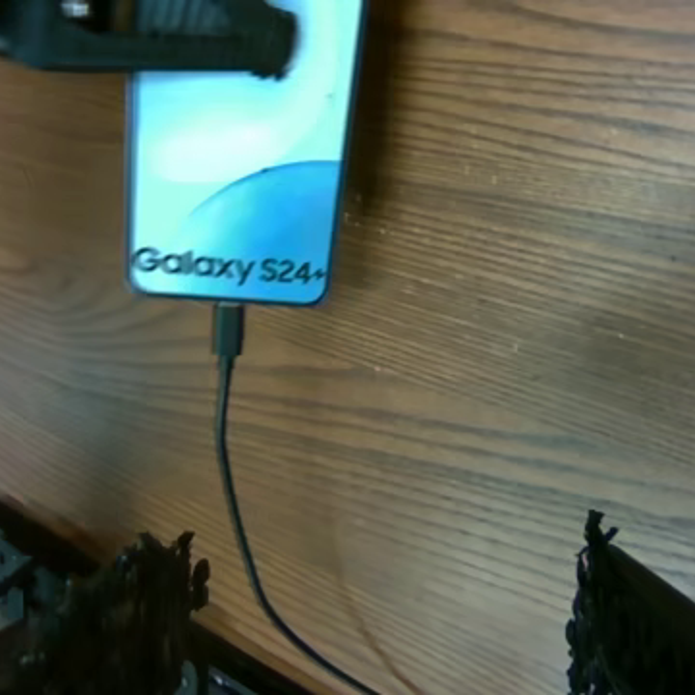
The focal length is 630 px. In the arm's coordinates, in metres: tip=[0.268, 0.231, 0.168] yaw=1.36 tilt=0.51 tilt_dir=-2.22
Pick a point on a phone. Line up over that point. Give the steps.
Phone: at (236, 136)
Where the gripper would land: (594, 347)
Error right in the image ≈ -0.108 m
Error up in the image ≈ 0.077 m
Image right, in the arm's axes = (cos(yaw), sin(yaw)) = (cos(1.36), sin(1.36)) = (0.209, 0.978)
Image up, in the arm's axes = (-sin(yaw), cos(yaw)) = (-0.978, 0.209)
Move = error right × image right + error up × image up = -0.108 × (0.209, 0.978) + 0.077 × (-0.978, 0.209) = (-0.098, -0.090) m
Goal = tip + move = (0.268, 0.231) + (-0.098, -0.090) = (0.170, 0.141) m
Length of the move = √((-0.098)² + (-0.090)²) = 0.133 m
Lined up before moving (within 0.02 m)? 0.133 ≥ 0.02, so no
